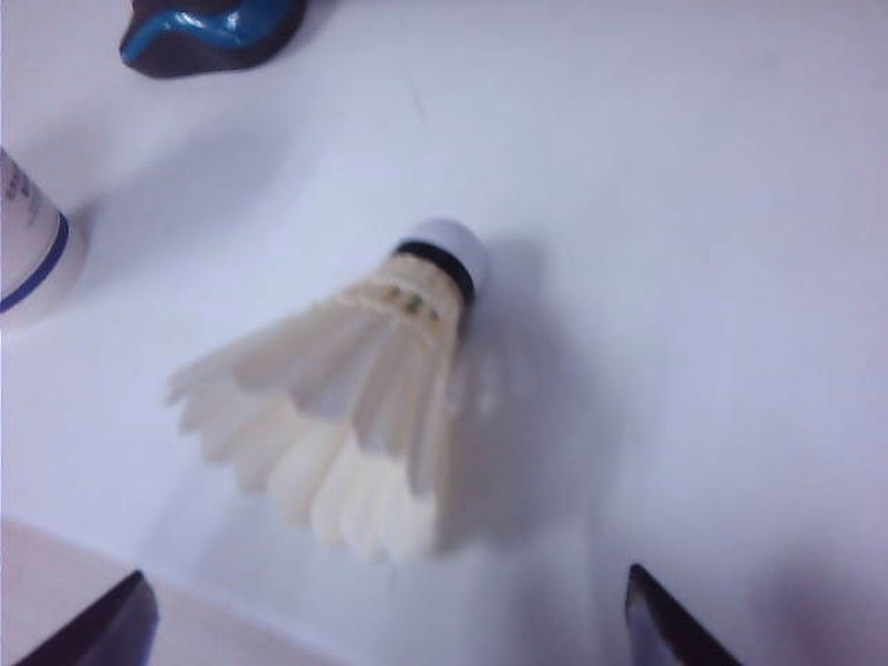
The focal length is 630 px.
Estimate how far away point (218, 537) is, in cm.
17.1
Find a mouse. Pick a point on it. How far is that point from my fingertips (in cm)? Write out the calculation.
Where the fingertips would meet: at (393, 576), depth ≈ 9.6 cm
Mouse: at (210, 32), depth ≈ 28.2 cm
Ahead = object depth - fingertip depth = 28.2 - 9.6 = 18.6 cm
Right of the fingertips ≈ -9.8 cm
Down from the fingertips ≈ -17.0 cm
Straight-line distance = sqrt(ahead^2 + right^2 + down^2) = sqrt(18.6^2 + (-9.8)^2 + (-17.0)^2) = 27.0 cm
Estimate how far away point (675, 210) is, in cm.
18.2
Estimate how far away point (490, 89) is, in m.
0.238
